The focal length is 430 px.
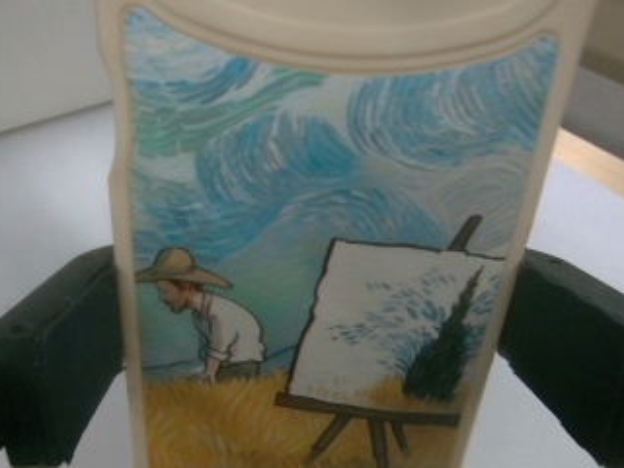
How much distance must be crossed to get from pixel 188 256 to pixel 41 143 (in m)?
0.243

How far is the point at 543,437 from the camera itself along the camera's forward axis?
19.0cm

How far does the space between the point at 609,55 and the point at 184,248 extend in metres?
1.648

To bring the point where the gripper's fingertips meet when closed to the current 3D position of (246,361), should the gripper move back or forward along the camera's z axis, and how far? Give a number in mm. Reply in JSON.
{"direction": "back", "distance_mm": 33}

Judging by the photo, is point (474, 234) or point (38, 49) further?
point (38, 49)

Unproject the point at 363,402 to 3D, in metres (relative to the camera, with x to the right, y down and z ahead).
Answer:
(0.010, 0.033, 0.084)

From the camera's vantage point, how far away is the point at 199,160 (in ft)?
0.216

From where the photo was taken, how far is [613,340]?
68 millimetres

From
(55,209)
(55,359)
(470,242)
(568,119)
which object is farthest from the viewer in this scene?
(568,119)

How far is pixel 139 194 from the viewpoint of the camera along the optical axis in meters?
0.067

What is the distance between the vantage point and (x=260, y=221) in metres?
0.070

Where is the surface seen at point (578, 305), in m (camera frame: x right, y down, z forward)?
(0.044, 0.012, 0.074)

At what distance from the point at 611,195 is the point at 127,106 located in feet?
1.153

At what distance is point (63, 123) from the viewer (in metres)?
0.268

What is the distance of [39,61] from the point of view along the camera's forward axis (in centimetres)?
23.6

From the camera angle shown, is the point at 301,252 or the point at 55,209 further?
the point at 55,209

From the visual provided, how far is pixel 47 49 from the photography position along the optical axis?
0.769ft

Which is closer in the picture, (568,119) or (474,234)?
(474,234)

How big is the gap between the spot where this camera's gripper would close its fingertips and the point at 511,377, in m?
0.145

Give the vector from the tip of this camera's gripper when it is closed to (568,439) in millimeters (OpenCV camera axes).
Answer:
(111, 82, 79)

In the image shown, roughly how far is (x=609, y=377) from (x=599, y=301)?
0.039ft

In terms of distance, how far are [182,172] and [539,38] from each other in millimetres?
60

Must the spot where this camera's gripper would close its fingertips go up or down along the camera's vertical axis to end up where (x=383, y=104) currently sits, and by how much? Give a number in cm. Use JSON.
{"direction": "up", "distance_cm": 2.7}

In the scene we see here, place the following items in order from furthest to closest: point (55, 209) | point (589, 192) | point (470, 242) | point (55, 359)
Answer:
point (589, 192)
point (55, 209)
point (470, 242)
point (55, 359)

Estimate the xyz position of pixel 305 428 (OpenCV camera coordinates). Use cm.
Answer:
(-0.2, 3.9, 8.5)

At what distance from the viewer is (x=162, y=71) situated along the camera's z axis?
0.202 ft

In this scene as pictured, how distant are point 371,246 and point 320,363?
2.5cm
